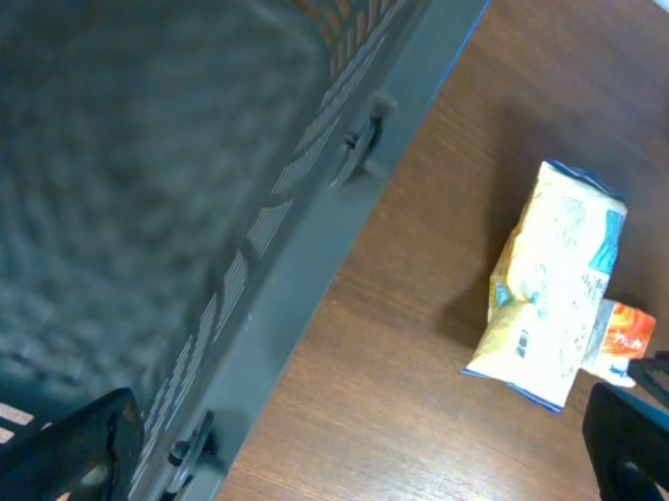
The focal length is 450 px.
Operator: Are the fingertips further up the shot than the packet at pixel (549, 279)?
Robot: no
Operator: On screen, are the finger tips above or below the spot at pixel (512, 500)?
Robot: above
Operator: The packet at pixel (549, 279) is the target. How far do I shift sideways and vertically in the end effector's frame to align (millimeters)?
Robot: right by 169mm and down by 134mm
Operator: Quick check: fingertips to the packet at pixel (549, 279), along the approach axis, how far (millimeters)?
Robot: 292mm
